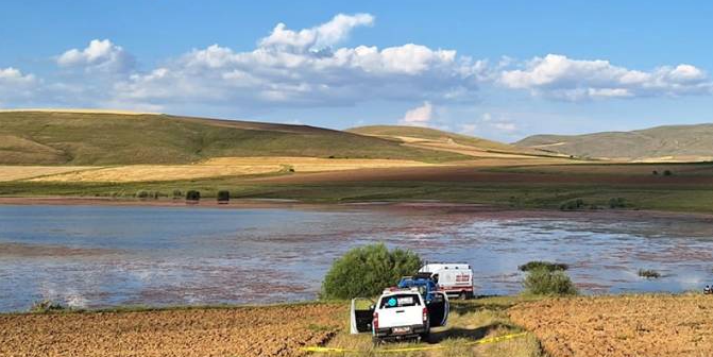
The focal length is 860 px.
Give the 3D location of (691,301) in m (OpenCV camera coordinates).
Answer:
(13.16, 4.83, 33.88)

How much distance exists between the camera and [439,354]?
23.1 m

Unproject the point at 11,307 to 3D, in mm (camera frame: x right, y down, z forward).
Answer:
(-15510, 5800, 38598)

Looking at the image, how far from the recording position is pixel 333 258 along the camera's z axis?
58.9 metres

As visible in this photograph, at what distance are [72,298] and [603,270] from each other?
31.5 meters

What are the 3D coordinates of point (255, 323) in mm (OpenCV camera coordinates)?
(-3764, 5410, 32072)

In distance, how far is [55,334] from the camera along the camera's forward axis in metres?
29.3

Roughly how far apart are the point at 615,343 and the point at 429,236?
50536mm

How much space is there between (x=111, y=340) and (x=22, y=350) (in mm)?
3048

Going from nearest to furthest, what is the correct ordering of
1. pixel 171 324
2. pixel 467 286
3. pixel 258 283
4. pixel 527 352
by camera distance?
pixel 527 352 → pixel 171 324 → pixel 467 286 → pixel 258 283

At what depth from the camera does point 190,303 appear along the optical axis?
40.8 metres

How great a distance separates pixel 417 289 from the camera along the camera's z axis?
87.1 ft

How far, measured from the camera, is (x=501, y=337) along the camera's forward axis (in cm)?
2557

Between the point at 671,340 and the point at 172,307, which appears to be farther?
the point at 172,307

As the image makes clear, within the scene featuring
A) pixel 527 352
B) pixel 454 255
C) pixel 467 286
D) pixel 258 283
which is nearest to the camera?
pixel 527 352

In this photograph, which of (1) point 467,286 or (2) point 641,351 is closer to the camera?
(2) point 641,351

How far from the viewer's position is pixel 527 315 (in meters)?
30.9

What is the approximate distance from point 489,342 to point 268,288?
22.7m

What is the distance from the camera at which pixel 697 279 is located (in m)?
49.0

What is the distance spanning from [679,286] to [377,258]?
57.4ft

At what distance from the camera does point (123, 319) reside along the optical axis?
33399 mm

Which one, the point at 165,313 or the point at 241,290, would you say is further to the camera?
the point at 241,290

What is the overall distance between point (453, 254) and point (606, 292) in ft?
56.3
